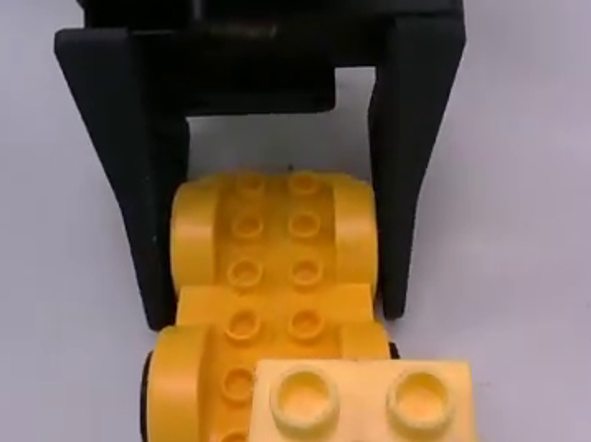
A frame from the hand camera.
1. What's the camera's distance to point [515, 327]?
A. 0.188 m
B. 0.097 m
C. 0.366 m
A
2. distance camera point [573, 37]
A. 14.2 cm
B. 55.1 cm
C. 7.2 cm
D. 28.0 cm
D
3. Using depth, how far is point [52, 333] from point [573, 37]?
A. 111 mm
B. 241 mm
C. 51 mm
B
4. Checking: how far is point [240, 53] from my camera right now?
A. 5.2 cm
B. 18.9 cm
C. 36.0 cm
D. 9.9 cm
B
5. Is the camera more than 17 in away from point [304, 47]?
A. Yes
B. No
B
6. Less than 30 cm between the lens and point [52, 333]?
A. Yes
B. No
A
